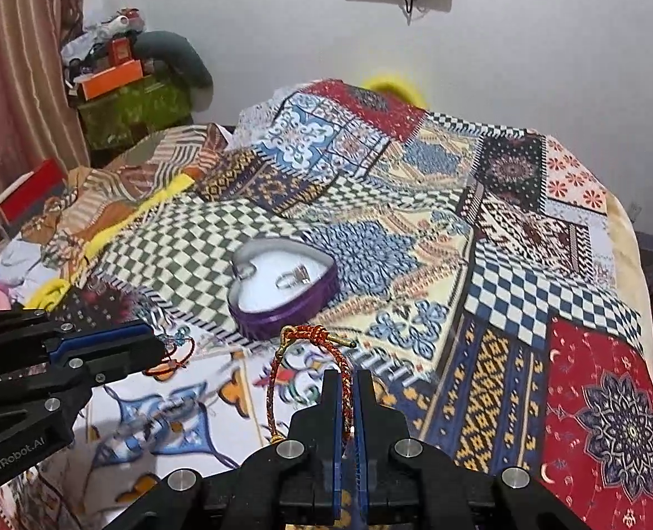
Seen from the camera, the point at [92, 438] lies at a depth of 19.2cm.
The camera is separated from the point at [221, 498] by 6.1cm.
Of the point at [258, 278] and the point at [211, 402], the camera is closer to the point at [211, 402].
The camera is separated from the point at [356, 233] by 37.0cm.
